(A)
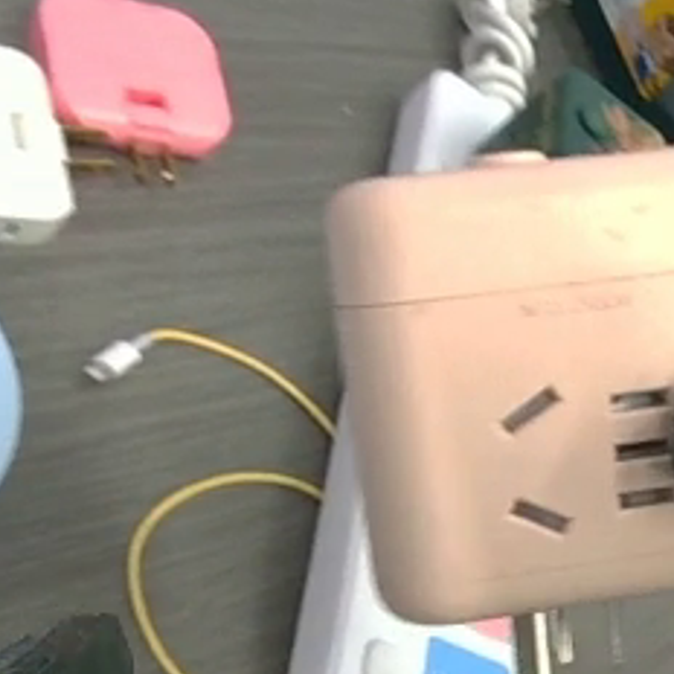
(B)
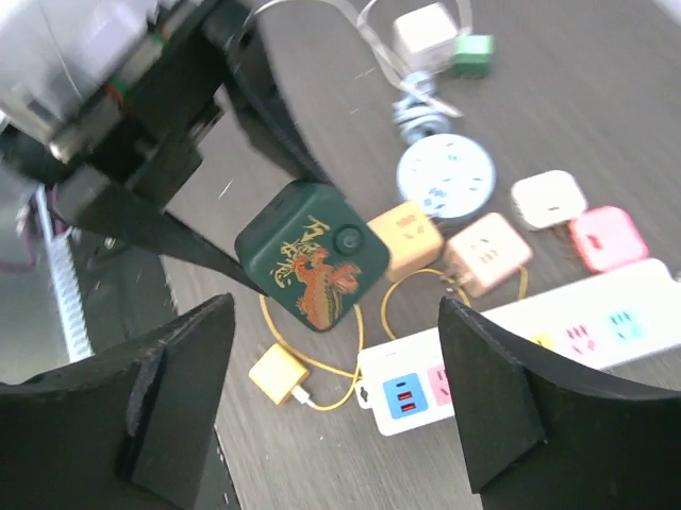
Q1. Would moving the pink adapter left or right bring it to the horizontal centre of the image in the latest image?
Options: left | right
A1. left

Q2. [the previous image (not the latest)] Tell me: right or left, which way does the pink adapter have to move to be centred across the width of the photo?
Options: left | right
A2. right

